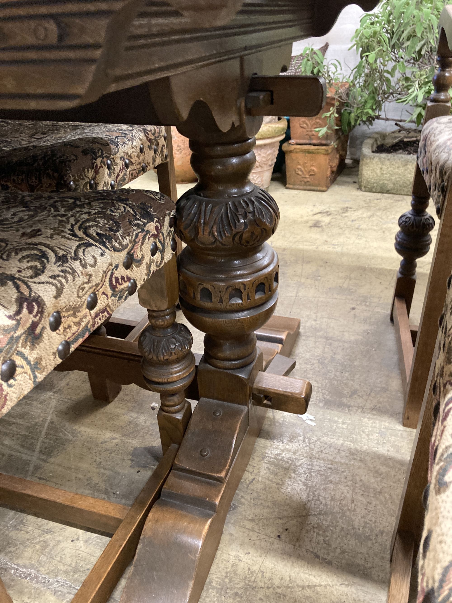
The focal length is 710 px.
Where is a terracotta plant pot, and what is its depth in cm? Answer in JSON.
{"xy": [267, 149], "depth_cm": 255.6}
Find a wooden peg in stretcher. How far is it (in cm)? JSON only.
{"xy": [281, 393], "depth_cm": 134.2}
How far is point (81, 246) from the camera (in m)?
1.082
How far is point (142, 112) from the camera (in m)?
1.165
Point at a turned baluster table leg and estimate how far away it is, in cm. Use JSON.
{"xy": [227, 263], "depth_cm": 125.8}
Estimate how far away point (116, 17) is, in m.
0.868
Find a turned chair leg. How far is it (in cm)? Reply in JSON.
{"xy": [167, 353], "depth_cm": 126.3}
